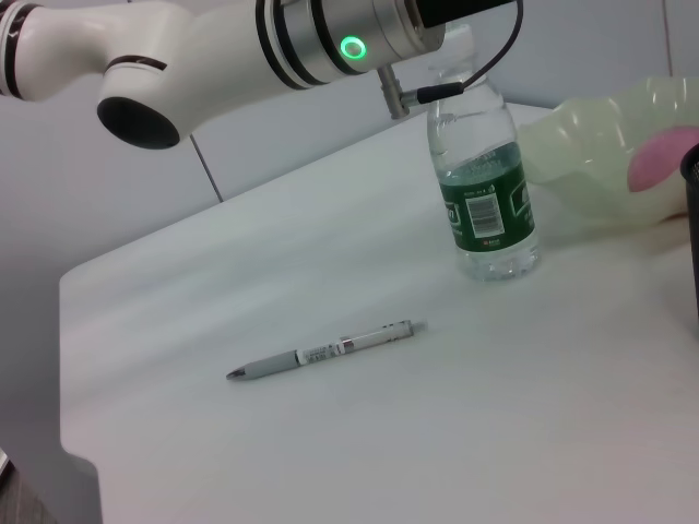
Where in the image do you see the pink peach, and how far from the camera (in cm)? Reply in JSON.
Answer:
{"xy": [668, 153], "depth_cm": 47.3}

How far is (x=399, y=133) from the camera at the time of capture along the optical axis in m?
0.91

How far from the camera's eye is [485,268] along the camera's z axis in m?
0.49

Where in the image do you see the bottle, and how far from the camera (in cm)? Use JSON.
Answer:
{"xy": [481, 186], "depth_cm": 45.0}

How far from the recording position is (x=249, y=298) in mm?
596

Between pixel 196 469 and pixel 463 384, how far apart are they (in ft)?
0.56

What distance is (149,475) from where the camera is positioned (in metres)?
0.42

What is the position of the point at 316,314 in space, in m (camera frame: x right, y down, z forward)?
(-0.033, 0.041, 0.532)

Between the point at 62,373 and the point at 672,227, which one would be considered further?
the point at 62,373

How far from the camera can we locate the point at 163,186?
846 millimetres

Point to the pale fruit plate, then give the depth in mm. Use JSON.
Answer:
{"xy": [595, 147], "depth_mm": 602}

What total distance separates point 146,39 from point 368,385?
264 millimetres

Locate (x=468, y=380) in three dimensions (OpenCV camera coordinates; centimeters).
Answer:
(6.7, 7.1, 40.2)

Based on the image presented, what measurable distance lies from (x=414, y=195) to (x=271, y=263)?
6.56 inches

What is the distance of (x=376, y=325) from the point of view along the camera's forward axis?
489mm

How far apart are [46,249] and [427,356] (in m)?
0.57

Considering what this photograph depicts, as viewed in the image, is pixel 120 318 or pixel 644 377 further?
pixel 120 318

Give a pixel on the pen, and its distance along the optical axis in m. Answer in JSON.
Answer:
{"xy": [322, 352], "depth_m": 0.466}

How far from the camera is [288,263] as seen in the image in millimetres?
638

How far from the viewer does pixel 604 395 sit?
1.170ft
